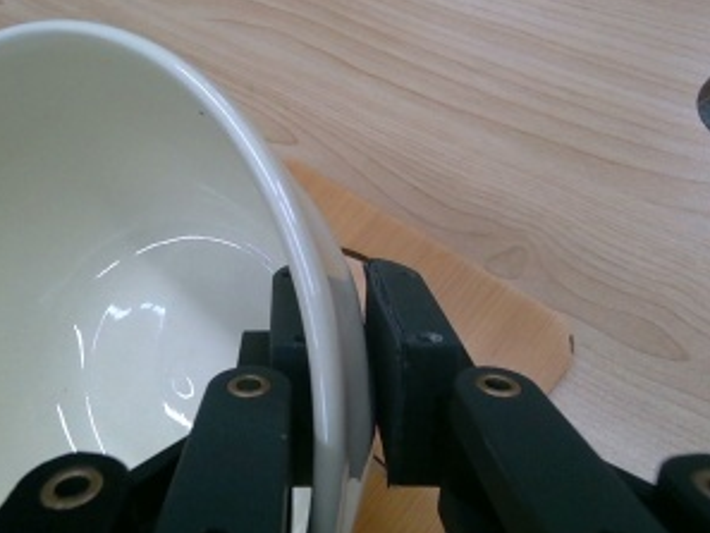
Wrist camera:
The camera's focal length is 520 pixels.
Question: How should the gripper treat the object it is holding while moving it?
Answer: Keep a steady but gentle grip on the rim and move slowly so it doesn't slip, chip or knock into anything.

Question: quick check: the surface at (445, 445) or the surface at (476, 192) closer to cam?
Answer: The surface at (445, 445).

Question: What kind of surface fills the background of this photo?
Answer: It is a light surface with a wood-grain pattern.

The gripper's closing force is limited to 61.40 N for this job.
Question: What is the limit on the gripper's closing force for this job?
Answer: The closing force is limited to 61.40 N.

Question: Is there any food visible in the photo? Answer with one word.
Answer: No

Question: Tell me the distance from the viewpoint to the white bowl @ (34, 297).
Answer: 16.5cm.

